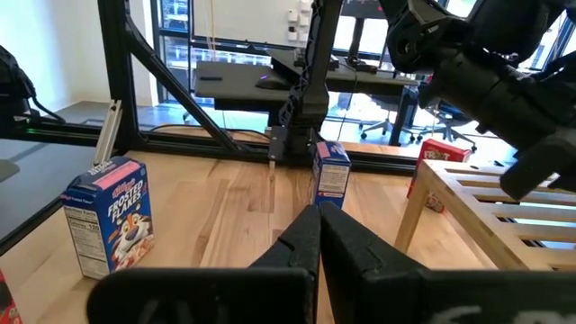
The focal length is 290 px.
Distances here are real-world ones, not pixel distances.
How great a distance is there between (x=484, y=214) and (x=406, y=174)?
17.94 inches

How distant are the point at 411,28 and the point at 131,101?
1.720 feet

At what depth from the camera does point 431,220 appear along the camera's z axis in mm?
515

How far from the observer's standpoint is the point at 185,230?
1.370ft

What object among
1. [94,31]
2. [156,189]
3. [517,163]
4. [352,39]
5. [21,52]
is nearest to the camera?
[517,163]

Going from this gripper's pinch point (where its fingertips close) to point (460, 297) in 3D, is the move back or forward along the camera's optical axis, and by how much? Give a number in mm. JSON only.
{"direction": "back", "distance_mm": 74}

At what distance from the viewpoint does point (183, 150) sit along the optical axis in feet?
2.054

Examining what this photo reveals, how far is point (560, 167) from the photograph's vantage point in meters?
0.192

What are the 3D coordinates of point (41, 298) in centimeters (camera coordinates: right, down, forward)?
(-26.0, 14.1, 29.9)

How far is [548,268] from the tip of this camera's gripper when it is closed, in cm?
17.5

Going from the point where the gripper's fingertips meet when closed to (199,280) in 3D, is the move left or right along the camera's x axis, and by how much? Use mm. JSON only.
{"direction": "left", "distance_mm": 22}

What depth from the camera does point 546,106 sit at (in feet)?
0.773

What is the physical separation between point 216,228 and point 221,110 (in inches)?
22.60

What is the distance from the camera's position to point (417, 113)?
3.523 metres

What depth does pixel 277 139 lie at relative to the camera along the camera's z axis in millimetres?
685

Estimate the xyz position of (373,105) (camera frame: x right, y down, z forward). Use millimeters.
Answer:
(959, -677, 3501)

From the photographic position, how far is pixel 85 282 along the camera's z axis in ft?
1.057

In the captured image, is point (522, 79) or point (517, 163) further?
point (522, 79)

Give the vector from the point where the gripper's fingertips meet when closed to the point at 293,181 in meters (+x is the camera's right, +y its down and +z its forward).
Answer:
(-0.009, 0.020, 0.479)

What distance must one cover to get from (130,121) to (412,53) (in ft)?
1.771

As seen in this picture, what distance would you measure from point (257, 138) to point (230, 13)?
8.997 ft

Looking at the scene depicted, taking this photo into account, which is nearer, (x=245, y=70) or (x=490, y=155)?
(x=245, y=70)

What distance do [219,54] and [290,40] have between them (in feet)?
2.569

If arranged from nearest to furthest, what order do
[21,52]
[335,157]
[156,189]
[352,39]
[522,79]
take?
[522,79] → [335,157] → [156,189] → [352,39] → [21,52]

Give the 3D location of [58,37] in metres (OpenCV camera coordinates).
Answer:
(-2.459, -1.304, 3.015)

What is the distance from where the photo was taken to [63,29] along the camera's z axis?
3027mm
